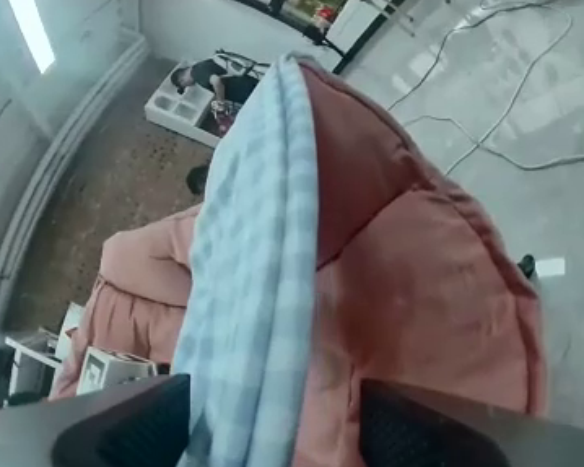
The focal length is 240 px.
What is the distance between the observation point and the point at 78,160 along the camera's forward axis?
2.255 meters

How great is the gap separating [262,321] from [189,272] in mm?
429

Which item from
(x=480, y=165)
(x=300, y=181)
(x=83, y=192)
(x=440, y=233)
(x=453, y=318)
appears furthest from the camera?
(x=83, y=192)

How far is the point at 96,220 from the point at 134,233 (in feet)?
8.116

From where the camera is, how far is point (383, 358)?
17.4cm

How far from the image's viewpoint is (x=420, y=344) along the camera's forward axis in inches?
6.02

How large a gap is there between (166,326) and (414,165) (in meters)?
0.532

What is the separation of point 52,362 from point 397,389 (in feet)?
8.407

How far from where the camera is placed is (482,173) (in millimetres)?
619

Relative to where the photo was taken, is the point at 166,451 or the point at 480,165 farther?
the point at 480,165

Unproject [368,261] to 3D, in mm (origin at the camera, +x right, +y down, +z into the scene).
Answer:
(69, 24, 216)

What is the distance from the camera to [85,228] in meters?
2.177

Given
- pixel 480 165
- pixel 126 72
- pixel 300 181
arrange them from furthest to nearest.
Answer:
pixel 126 72 > pixel 480 165 > pixel 300 181

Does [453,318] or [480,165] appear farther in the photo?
[480,165]

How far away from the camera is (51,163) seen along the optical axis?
1.852m

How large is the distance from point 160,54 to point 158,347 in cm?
404.8

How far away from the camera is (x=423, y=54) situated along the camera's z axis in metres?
1.140

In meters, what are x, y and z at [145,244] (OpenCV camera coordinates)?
(-0.320, 0.020, 0.483)

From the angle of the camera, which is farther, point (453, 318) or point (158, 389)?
point (453, 318)

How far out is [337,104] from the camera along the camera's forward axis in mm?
193

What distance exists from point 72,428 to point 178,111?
10.617ft

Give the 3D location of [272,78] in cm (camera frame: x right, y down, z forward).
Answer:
(-1.3, -12.0, 17.6)

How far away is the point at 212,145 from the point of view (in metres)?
2.912
